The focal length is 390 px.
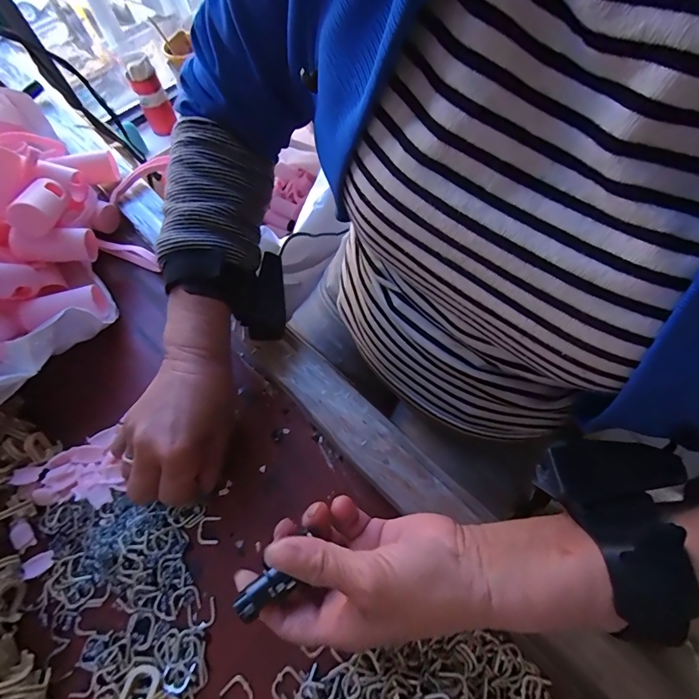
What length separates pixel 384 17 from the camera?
0.15 meters

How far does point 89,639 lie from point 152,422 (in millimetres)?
157

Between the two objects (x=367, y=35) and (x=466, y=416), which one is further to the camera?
(x=466, y=416)

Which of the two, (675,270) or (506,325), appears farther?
(506,325)

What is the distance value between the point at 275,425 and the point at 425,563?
0.568 feet

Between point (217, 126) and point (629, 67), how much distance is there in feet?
0.80

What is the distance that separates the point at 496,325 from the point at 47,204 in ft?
1.32

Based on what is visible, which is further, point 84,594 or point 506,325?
point 84,594

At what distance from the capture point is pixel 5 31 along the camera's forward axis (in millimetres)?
556

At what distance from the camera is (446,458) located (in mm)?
373

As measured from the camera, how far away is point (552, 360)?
0.19 meters

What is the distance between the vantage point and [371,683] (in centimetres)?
24.0

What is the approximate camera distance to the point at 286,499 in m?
0.30

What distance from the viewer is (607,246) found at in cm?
14.8

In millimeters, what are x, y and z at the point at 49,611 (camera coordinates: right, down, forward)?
(-210, 183, 273)

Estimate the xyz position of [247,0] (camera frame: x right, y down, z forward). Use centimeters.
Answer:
(-5.7, -19.4, 21.7)

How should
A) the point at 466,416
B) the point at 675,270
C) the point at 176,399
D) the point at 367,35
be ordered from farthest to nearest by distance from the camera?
the point at 466,416 → the point at 176,399 → the point at 367,35 → the point at 675,270

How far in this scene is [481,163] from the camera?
0.16 metres

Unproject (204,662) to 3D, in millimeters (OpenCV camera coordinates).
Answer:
(-95, 206, 256)

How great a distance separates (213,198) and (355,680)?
33.2 cm

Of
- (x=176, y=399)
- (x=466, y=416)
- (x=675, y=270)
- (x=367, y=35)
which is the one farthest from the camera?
(x=466, y=416)

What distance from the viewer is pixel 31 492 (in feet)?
0.99

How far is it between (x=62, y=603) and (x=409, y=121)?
14.70 inches
